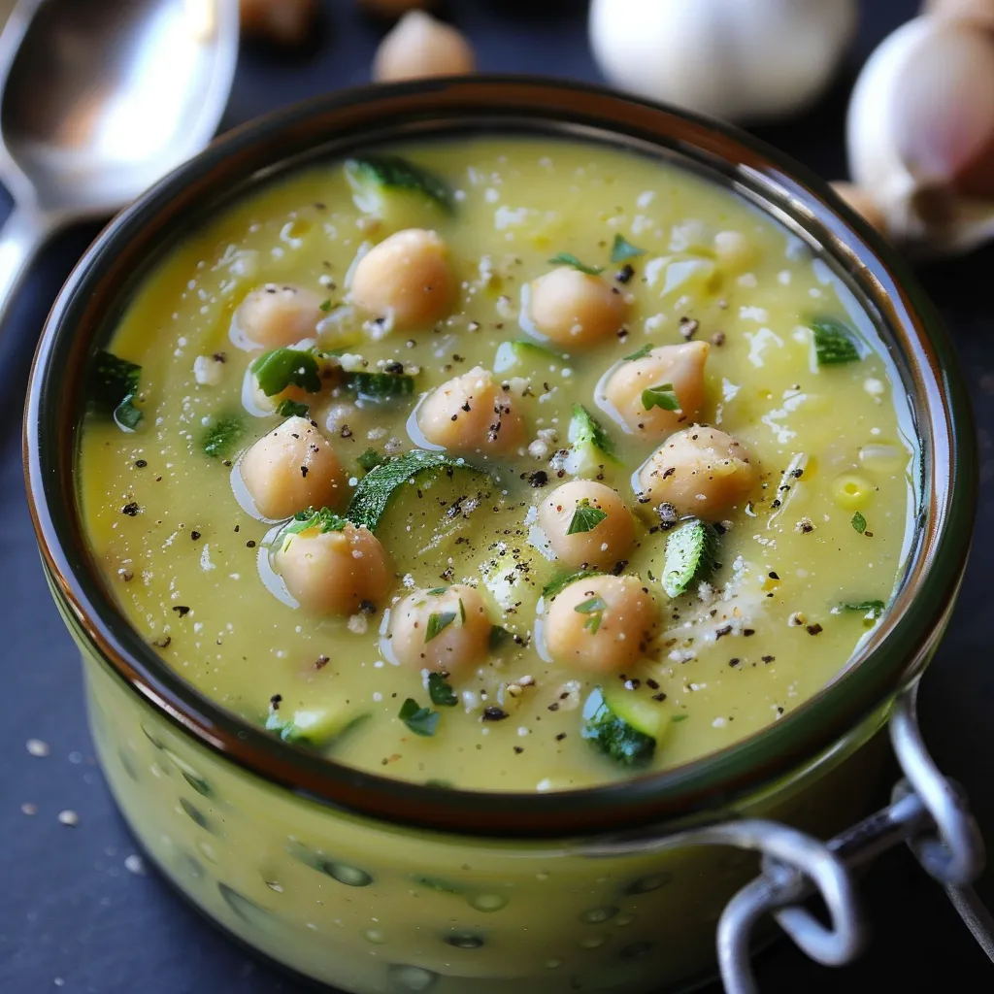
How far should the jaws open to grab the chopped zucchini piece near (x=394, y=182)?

0.7 centimetres

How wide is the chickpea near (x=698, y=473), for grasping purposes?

1.0 centimetres

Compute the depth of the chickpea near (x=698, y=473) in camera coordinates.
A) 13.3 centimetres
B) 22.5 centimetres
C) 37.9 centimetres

B)

